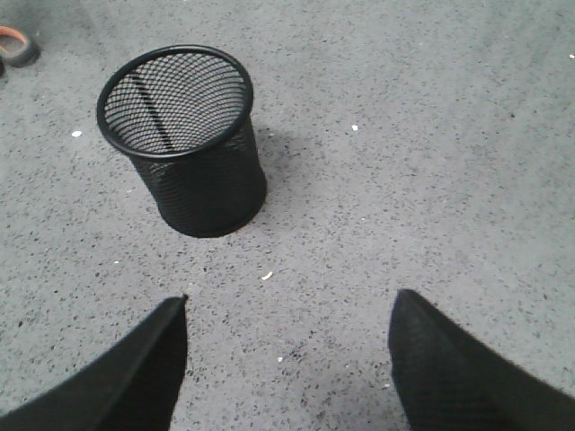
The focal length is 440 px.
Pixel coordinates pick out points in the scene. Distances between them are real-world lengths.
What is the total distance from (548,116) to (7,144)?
438 mm

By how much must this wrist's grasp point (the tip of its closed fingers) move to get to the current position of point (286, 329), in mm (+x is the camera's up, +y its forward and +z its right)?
(-45, 157, -4)

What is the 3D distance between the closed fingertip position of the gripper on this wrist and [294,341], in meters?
0.16

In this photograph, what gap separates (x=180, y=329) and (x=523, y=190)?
0.29 m

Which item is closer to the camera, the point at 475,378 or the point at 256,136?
the point at 475,378

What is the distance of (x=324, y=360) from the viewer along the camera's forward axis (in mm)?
263

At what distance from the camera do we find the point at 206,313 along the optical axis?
0.924 feet

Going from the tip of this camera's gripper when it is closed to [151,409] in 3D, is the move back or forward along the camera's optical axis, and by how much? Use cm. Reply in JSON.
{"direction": "back", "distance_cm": 3.2}

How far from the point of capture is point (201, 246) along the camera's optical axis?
0.31 metres

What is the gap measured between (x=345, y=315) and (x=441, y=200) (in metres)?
0.11

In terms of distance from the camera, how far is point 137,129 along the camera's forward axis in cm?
29.1

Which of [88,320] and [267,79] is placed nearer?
[88,320]

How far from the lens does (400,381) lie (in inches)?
4.24

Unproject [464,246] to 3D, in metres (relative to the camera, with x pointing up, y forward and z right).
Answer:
(-0.027, 0.295, 0.116)

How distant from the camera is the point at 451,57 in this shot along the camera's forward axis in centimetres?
39.0

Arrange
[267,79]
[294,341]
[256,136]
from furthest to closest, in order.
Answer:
[267,79], [256,136], [294,341]

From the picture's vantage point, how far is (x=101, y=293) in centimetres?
29.3

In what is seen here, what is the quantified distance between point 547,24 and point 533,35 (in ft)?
0.07

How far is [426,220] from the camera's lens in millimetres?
308

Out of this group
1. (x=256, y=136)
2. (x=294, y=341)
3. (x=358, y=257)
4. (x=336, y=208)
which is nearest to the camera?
(x=294, y=341)

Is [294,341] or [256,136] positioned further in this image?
[256,136]

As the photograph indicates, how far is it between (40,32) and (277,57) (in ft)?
0.80

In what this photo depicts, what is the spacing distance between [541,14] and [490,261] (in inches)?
10.58

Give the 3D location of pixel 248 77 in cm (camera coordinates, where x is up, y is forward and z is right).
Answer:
(7.5, 25.7, -2.5)

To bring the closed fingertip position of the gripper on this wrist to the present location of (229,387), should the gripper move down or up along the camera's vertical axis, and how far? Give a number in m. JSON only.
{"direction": "down", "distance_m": 0.074}

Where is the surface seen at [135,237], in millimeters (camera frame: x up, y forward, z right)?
(-22, 313, -110)

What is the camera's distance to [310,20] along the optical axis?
43.0 cm
